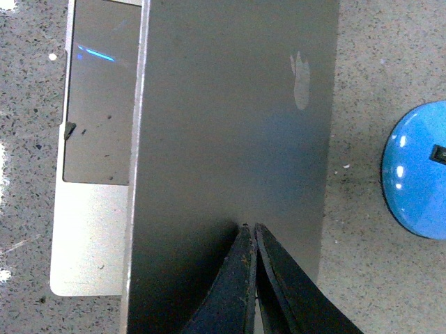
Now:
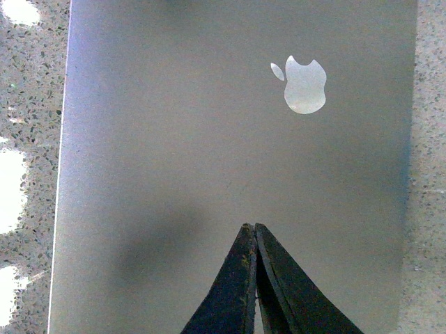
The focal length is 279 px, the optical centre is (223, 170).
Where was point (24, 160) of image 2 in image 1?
[7, 149]
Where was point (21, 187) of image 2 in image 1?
[5, 171]
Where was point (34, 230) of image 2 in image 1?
[16, 205]
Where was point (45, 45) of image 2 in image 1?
[24, 56]
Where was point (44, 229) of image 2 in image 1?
[24, 205]
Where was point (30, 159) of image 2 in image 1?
[12, 149]
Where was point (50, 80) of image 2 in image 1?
[28, 85]
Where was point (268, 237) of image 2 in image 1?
on the gripper
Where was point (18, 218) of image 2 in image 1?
[3, 196]
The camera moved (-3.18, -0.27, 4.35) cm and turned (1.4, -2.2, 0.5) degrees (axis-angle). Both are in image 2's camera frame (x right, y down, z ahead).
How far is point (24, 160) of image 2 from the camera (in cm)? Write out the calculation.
Same point in image 1: (7, 149)
Lens distortion: small
With the camera's turn undone = (7, 149) rotated by (-1.4, 2.2, -0.5) degrees = (24, 158)
Shift in y = 158 - 160 = -2 px, too small to triangulate
Depth by eye ≈ 15.5 cm
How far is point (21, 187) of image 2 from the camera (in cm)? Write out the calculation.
Same point in image 1: (5, 171)
Lens distortion: small
With the camera's turn undone = (5, 171) rotated by (-1.4, 2.2, -0.5) degrees = (22, 179)
Shift in y = 179 - 187 = -8 px, too small to triangulate
Depth by eye ≈ 15.4 cm
